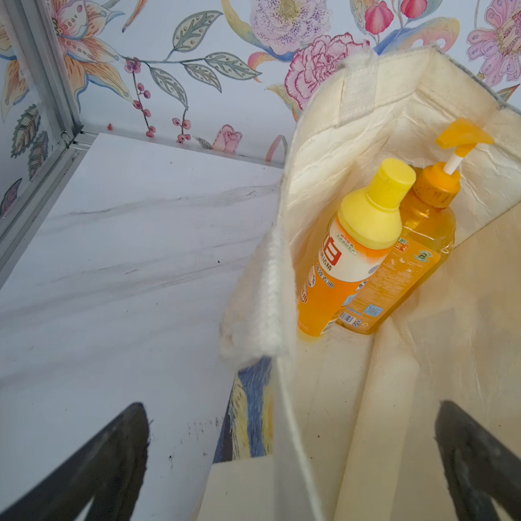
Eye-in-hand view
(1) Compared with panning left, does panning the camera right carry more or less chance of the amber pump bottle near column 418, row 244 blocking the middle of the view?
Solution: more
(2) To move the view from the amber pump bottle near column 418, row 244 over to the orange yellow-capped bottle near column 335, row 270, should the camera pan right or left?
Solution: left
